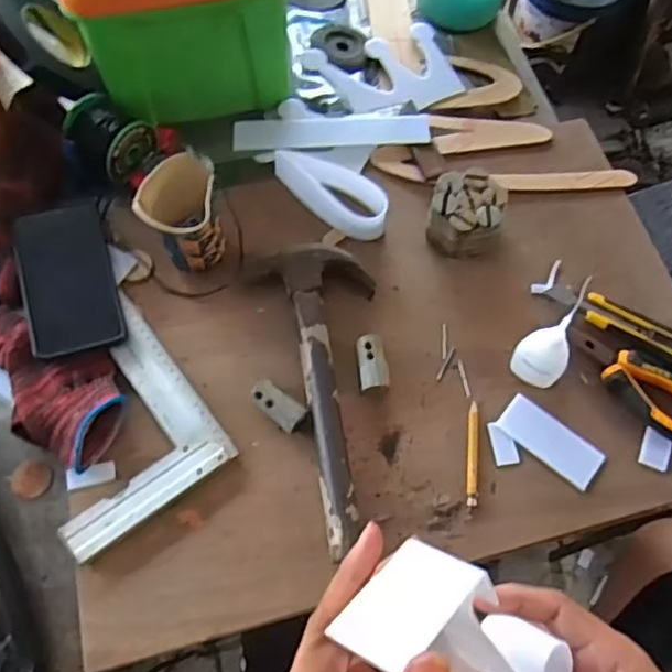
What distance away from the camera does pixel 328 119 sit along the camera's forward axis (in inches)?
29.05

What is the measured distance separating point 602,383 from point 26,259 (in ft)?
1.781

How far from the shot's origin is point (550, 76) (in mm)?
1508

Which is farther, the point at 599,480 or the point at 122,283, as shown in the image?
the point at 122,283

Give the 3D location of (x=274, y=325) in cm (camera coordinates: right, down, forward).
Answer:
(-5.7, -1.0, 63.2)

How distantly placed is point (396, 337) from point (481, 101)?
1.060ft

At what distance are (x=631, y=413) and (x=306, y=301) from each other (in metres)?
0.311

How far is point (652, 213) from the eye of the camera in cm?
94.5

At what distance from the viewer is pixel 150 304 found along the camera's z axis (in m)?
0.642

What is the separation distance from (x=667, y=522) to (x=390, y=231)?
428 millimetres

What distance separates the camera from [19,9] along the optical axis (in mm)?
697

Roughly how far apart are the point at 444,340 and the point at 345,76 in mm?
346

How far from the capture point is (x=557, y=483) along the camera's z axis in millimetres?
577

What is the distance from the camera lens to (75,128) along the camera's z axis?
27.34 inches

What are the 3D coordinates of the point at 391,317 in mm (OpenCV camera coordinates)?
(53, -17, 642)

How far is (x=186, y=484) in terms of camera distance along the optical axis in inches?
22.02

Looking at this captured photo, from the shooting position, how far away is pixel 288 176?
2.237ft

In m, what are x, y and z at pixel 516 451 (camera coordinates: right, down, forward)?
(0.158, 0.101, 0.586)

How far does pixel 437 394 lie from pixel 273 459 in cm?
15.8

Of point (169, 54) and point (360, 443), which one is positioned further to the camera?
point (169, 54)

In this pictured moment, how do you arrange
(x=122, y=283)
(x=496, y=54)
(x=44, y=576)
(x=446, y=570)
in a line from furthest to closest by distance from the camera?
1. (x=496, y=54)
2. (x=122, y=283)
3. (x=44, y=576)
4. (x=446, y=570)

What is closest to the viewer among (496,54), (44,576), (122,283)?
(44,576)

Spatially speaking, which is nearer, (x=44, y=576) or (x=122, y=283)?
(x=44, y=576)
